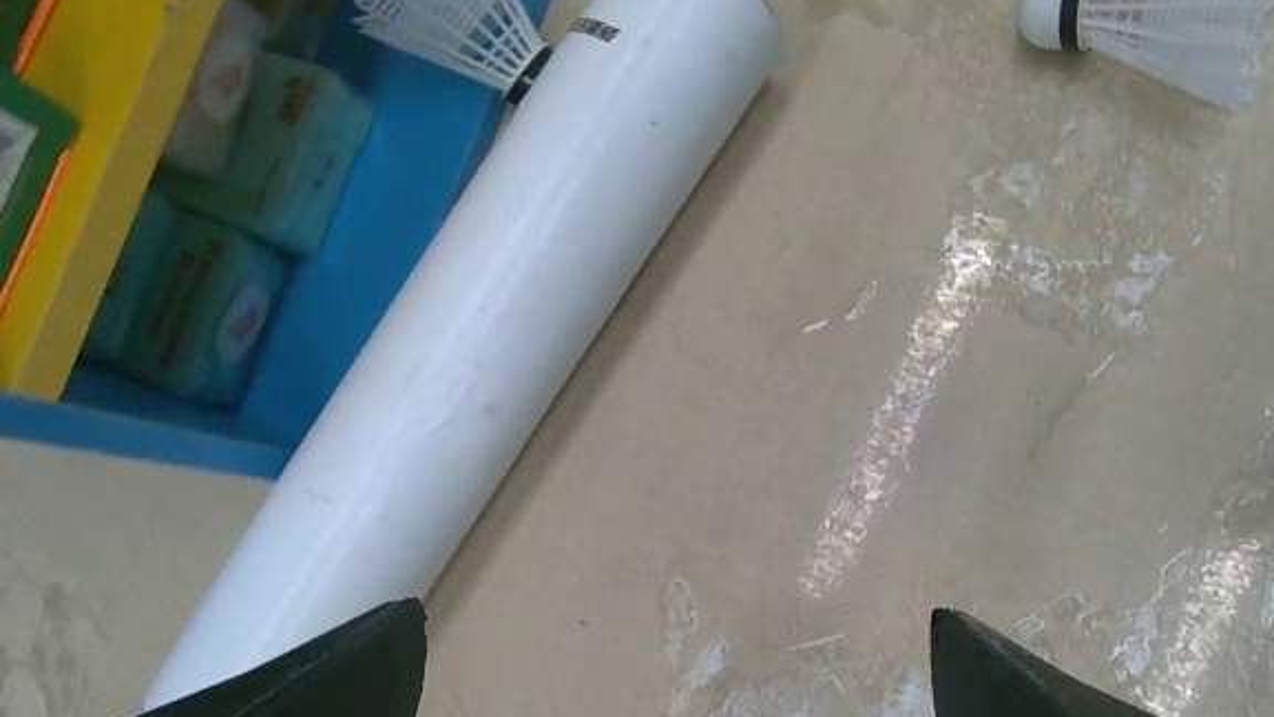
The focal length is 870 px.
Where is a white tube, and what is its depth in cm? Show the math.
Position in the image: (635, 100)
Edges: (392, 305), (547, 408)
Span in pixels = √((547 − 392)² + (408 − 305)²) = 186 px
Actual span ≈ 6.1 cm
Depth = focal length × actual span / span in pixels = 870 × 6.1 / 186 = 28.5 cm
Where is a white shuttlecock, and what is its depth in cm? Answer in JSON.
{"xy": [1177, 12], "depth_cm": 26.1}
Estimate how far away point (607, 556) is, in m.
0.325
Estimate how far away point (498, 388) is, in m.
0.286
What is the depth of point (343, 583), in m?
0.285
